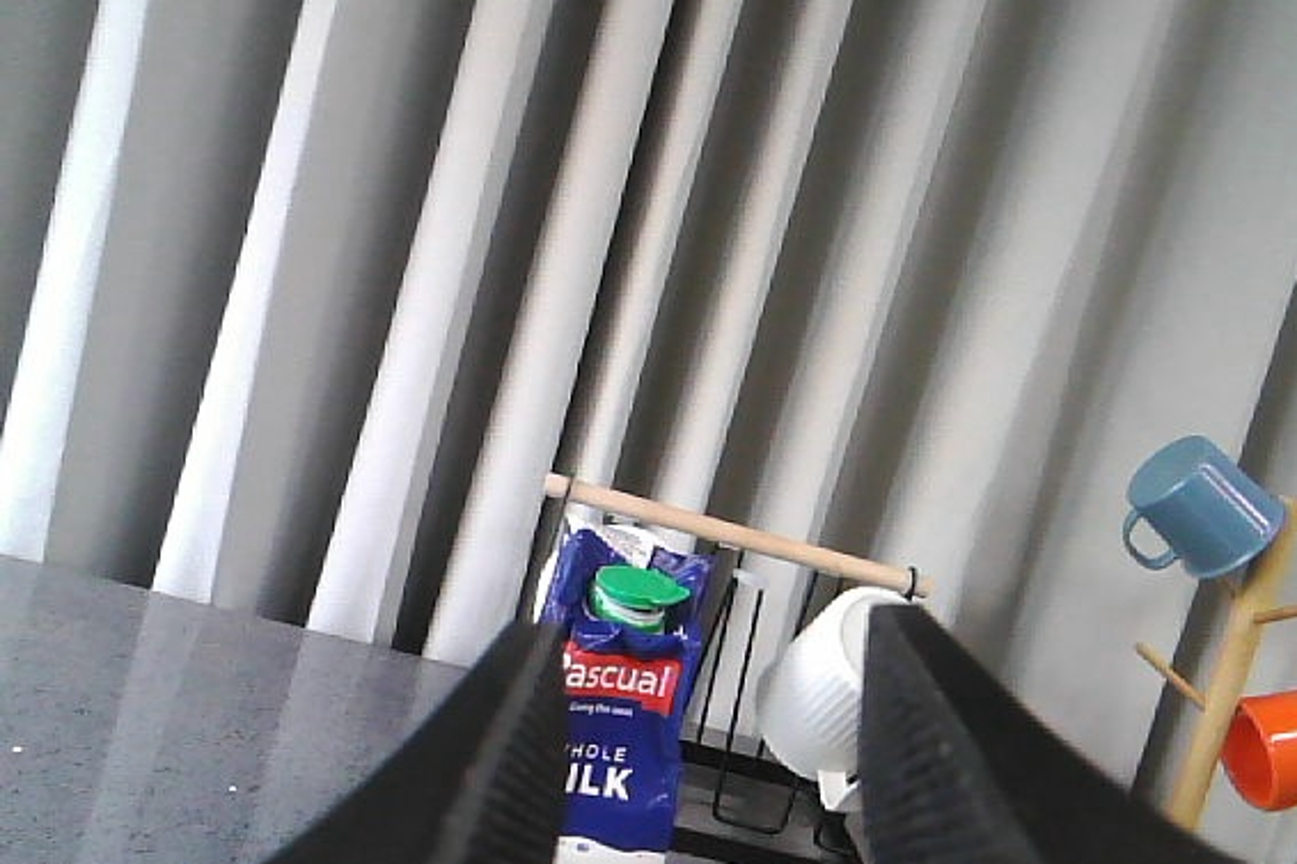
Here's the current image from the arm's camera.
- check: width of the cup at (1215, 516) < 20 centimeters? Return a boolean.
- True
